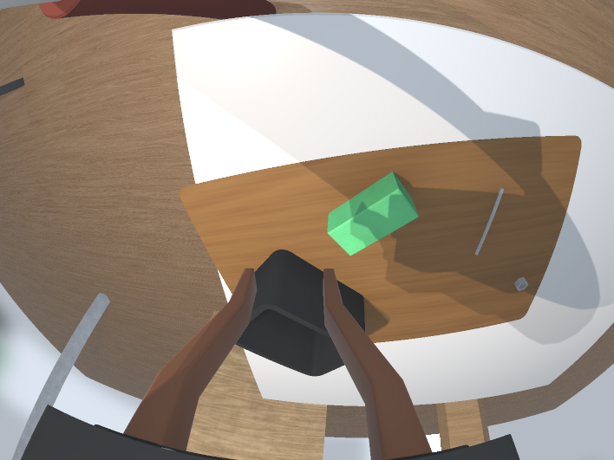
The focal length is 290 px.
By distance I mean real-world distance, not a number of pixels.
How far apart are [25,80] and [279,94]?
68.33 inches

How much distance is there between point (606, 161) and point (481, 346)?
1.120 feet

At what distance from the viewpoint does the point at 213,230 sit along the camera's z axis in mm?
296

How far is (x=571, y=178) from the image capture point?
0.682 feet

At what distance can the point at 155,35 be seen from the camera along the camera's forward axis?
0.786m

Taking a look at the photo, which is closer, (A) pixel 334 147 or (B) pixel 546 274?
(A) pixel 334 147

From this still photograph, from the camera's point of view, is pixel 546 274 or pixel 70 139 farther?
pixel 70 139

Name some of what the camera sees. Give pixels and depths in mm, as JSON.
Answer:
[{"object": "nut", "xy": [521, 283], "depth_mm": 289}, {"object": "block", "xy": [371, 215], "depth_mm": 226}, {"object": "bin", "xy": [303, 304], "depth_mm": 264}]

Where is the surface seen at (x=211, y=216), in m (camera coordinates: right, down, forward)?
(-0.098, -0.014, 0.284)

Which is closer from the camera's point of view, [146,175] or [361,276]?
[361,276]

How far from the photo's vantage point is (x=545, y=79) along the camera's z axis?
0.162 m

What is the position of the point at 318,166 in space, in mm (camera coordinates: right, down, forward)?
(10, -54, 241)

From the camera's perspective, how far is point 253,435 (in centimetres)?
109.4

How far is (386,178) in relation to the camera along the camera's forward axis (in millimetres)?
233

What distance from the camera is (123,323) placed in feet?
6.765

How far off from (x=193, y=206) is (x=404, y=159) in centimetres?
20.7

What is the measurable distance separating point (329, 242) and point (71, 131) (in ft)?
4.872

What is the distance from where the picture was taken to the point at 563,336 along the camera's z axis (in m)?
0.378
